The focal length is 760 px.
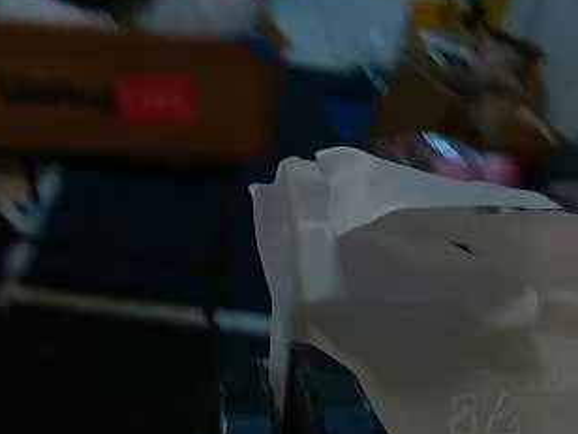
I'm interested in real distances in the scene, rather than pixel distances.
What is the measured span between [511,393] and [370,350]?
0.03 meters

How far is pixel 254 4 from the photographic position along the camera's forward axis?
3.162 ft

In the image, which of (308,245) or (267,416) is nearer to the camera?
(267,416)

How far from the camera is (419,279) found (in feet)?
0.40

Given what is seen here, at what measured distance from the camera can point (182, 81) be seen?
96.2cm

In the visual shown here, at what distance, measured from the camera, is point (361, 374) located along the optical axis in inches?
4.77

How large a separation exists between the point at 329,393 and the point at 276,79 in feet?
3.04

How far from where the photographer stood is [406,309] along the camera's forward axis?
0.12m

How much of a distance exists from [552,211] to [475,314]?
0.02 metres

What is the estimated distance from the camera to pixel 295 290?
11.2cm

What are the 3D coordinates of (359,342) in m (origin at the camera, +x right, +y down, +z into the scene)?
(0.011, 0.020, 0.120)

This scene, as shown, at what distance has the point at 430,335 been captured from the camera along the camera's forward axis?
12.6cm

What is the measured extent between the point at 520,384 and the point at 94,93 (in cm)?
87.7

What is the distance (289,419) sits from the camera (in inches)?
3.43

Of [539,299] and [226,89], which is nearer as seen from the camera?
[539,299]

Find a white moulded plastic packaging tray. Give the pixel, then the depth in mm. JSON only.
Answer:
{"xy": [556, 406], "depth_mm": 142}

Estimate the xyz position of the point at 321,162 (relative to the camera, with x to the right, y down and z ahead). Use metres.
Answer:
(0.005, -0.009, 0.130)

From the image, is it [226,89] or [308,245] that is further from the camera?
[226,89]
